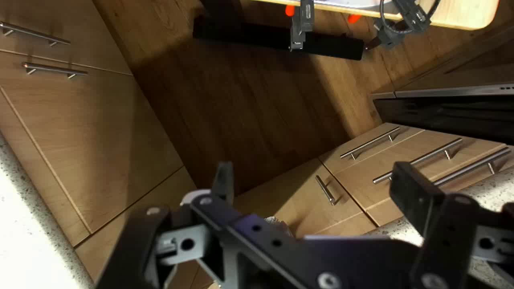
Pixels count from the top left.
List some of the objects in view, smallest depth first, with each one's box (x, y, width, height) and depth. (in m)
- wooden drawer: [439, 152, 75, 41], 0.514 m
- wooden drawer: [75, 167, 121, 114], 0.560 m
- wooden drawer: [366, 198, 37, 28], 0.567 m
- wooden cabinet: [0, 0, 196, 280], 0.708 m
- wooden drawer: [0, 53, 182, 179], 0.763 m
- wooden drawer: [336, 130, 168, 96], 0.774 m
- wooden cabinet: [235, 123, 271, 114], 0.871 m
- wooden drawer: [235, 159, 140, 79], 0.889 m
- wooden drawer: [0, 0, 131, 74], 0.958 m
- wooden drawer: [319, 123, 104, 52], 1.062 m

